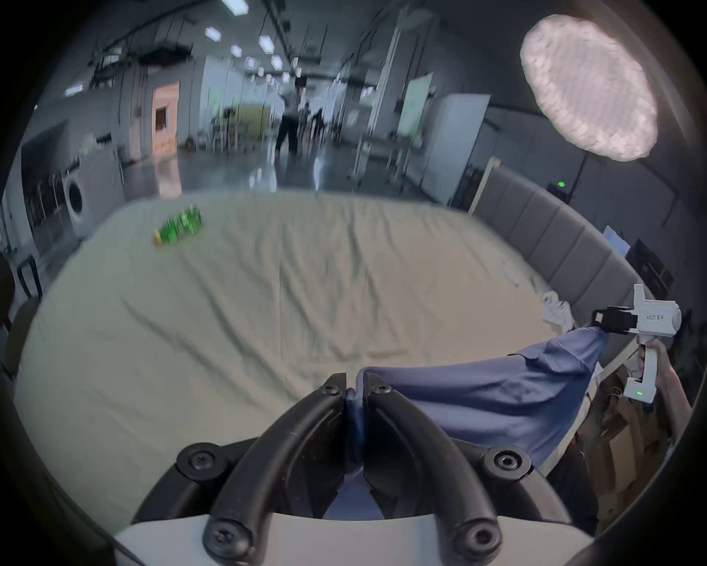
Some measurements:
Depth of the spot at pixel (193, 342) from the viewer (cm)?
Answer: about 27.0 cm
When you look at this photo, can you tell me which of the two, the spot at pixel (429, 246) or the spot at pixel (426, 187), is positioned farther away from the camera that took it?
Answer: the spot at pixel (426, 187)
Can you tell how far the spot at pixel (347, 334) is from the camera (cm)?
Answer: about 35.6 cm
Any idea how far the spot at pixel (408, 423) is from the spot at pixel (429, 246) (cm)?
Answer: about 67.8 cm
